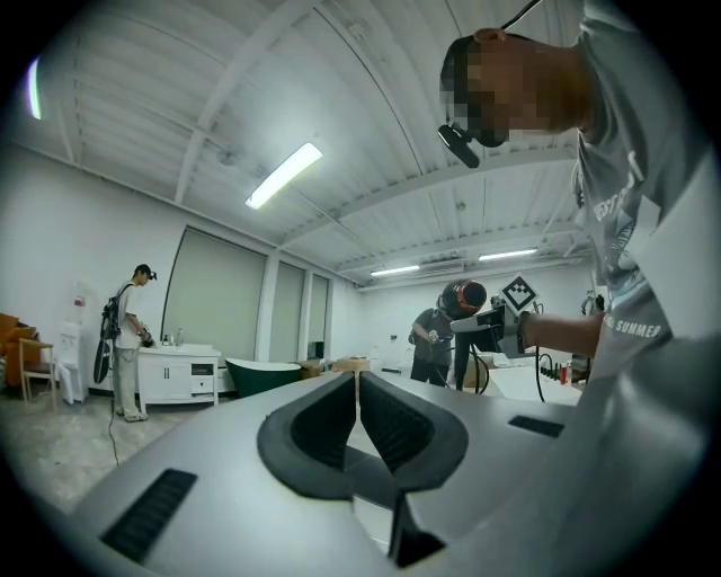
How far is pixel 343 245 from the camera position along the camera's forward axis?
11.272 feet

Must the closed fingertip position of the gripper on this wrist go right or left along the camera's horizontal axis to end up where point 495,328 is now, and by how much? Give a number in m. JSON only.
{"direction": "right", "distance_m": 0.285}

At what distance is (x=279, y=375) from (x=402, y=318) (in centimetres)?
349.5

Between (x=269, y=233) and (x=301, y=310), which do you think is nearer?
(x=269, y=233)

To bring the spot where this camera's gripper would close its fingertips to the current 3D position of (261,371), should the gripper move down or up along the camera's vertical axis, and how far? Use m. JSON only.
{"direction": "down", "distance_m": 1.103}

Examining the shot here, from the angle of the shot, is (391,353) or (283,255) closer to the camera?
(283,255)

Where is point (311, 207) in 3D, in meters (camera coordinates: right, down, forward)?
(-0.664, -1.185, 2.345)

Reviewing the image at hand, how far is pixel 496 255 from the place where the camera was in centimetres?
262.2

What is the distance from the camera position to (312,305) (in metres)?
4.143

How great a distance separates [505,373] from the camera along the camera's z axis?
182.0 centimetres

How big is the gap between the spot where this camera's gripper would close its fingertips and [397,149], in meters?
1.953

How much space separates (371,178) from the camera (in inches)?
70.95

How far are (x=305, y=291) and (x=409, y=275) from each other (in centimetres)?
273.2

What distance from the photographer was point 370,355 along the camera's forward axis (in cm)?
463.5

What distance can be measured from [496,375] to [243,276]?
429.7 cm

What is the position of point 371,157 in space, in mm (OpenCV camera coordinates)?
(153, -1351, 1504)

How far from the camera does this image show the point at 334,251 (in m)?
3.771

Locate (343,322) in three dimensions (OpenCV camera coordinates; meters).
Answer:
(-0.377, 0.992, 4.729)

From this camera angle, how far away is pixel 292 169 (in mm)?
1300

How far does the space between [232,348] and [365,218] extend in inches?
121.72

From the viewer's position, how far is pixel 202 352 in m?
1.649

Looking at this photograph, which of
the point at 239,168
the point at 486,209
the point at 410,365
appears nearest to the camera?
the point at 239,168

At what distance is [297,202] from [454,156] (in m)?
2.041

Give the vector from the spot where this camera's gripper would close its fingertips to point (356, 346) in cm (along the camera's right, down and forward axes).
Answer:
(-0.4, 176.9, 499.6)

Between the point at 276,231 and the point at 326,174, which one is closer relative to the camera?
the point at 326,174

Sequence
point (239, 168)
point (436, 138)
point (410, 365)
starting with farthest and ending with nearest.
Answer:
1. point (410, 365)
2. point (239, 168)
3. point (436, 138)

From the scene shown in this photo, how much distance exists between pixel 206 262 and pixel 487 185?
13.709 ft
